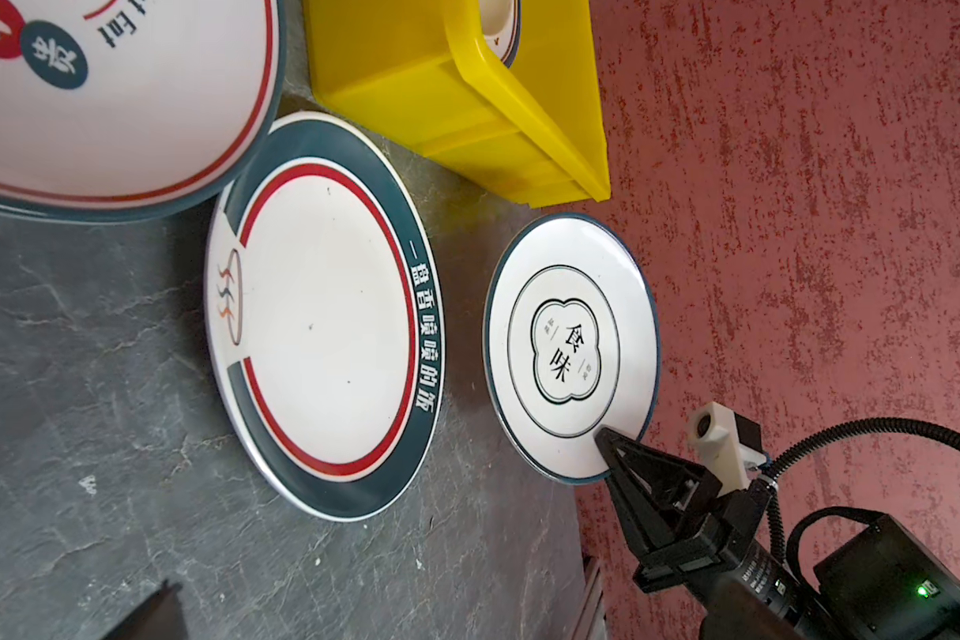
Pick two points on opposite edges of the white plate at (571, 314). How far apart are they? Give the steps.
Real span ≈ 18.6 cm
Edge pixels: (572, 214), (572, 483)
Apparent span = 483 - 214 = 269 px
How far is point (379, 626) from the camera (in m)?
0.28
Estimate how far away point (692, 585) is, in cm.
36.1
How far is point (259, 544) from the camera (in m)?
0.22
